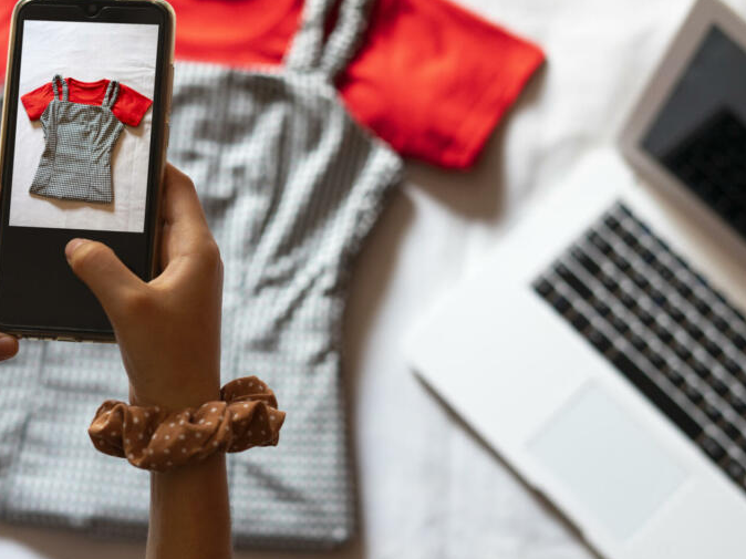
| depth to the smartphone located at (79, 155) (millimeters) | 534 |
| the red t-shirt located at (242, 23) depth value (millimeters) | 746 |
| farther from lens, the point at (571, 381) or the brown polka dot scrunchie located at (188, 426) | point at (571, 381) |
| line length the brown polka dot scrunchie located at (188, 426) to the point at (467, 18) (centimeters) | 39.9 |
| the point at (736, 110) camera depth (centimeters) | 61.9 |
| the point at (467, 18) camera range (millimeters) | 745 |
